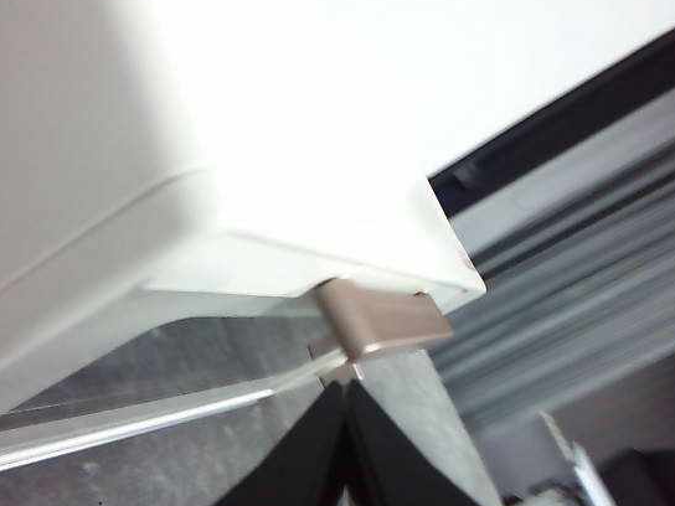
<question>Could you estimate how far the tan handle near (380, 321) is from the camera?</question>
<answer>Approx. 20.0 centimeters.</answer>
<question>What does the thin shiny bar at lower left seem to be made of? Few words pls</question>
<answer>Metal, by the look of it</answer>
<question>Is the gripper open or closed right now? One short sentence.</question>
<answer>It looks closed, with the dark fingertips together.</answer>
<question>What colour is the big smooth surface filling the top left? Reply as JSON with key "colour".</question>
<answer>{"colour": "white"}</answer>
